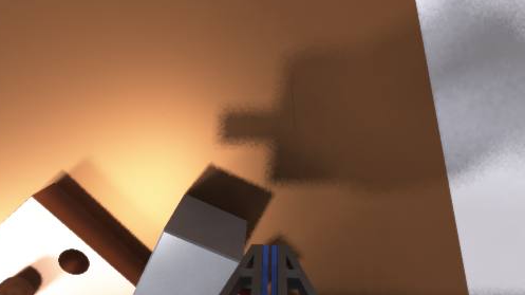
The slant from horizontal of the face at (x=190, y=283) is 0 deg.
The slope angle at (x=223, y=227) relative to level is 90 deg.
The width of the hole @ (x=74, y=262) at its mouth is 1.6 centimeters.
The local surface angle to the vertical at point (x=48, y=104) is 90 deg.
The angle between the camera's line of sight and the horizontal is 74 deg.
